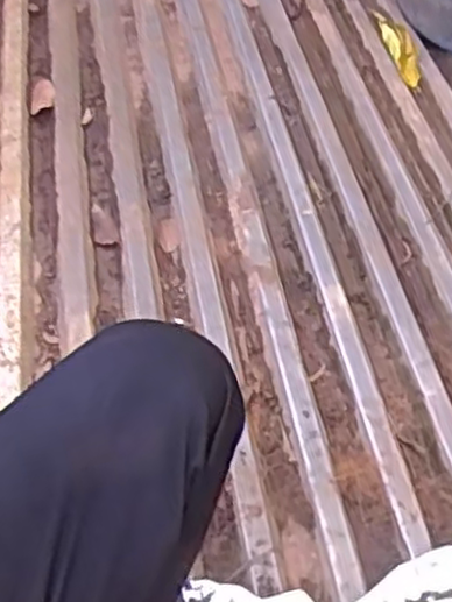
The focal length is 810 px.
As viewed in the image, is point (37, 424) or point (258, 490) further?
point (258, 490)

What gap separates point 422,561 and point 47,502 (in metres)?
0.47

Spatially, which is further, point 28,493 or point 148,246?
point 148,246

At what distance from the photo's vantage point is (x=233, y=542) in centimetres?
86.7

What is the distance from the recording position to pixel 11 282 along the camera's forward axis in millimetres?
1026

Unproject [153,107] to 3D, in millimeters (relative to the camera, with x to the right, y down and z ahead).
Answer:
(-119, -315, 1288)

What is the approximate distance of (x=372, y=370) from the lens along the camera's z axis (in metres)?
1.02

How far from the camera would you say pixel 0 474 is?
0.51 m

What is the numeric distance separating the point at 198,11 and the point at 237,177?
1.482 ft

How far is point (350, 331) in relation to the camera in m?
1.05

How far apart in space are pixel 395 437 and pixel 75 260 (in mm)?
464

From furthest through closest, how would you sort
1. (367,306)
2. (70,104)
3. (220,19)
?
(220,19) > (70,104) > (367,306)

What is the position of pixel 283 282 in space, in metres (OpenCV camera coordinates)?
(0.078, -0.027, 1.106)

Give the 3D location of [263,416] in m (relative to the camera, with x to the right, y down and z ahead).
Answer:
(0.043, 0.131, 0.964)

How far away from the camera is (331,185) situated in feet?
4.03

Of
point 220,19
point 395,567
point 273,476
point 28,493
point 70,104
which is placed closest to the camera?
point 28,493

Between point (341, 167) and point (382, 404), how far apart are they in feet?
1.43

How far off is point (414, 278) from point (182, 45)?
612 mm

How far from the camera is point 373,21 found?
4.899 ft

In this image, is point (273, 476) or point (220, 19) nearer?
point (273, 476)

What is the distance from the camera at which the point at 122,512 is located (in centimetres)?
49.5

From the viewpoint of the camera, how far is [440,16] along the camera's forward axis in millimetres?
1446

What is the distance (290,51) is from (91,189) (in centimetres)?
52.0
